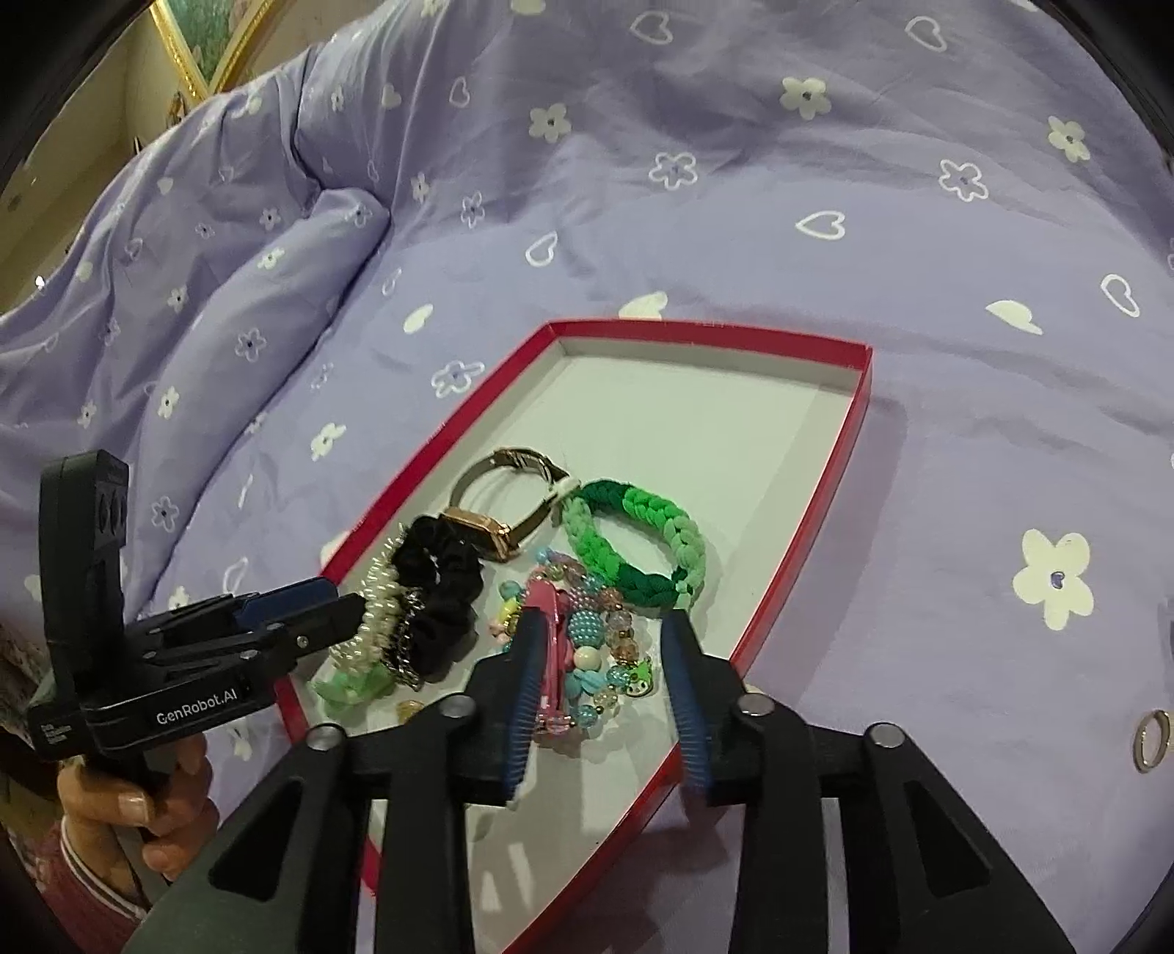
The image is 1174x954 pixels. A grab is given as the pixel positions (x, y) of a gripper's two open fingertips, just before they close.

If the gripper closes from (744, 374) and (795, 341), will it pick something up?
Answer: Yes

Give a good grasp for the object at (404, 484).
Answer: [[674, 368], [685, 319]]

